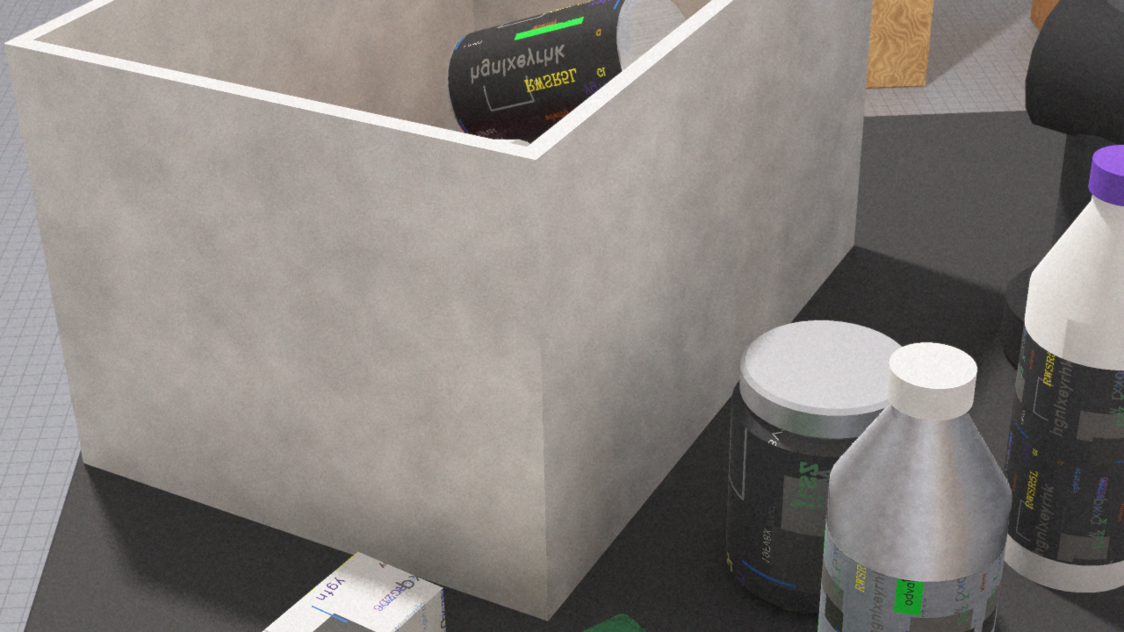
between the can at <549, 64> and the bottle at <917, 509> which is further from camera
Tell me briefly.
The can is deeper.
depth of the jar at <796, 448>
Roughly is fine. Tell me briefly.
Its depth is about 72 cm.
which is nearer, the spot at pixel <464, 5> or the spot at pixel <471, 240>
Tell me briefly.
The spot at pixel <471, 240> is closer.
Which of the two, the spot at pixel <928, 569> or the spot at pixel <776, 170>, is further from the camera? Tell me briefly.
The spot at pixel <776, 170>, it's more distant.
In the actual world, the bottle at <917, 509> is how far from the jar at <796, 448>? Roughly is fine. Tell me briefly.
It comes to 11 cm.
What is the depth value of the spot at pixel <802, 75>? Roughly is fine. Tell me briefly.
Roughly 90 cm from the viewpoint.
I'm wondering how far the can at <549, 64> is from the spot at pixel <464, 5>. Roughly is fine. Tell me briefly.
20 cm or so.
